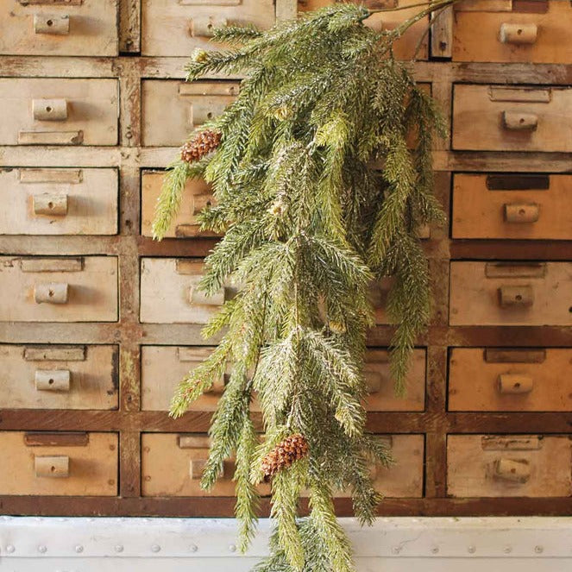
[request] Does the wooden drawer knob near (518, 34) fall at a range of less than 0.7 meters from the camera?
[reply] no
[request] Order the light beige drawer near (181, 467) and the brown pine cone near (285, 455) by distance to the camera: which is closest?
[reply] the brown pine cone
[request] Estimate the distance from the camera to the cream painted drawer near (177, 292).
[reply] 1.54 meters
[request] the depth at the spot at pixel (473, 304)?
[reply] 1.55 meters
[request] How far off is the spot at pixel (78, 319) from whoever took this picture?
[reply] 1.53 meters
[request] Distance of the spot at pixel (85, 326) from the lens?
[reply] 1.54 meters
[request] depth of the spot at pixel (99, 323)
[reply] 1.54 meters
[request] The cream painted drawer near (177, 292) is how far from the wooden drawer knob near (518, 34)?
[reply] 0.61 meters
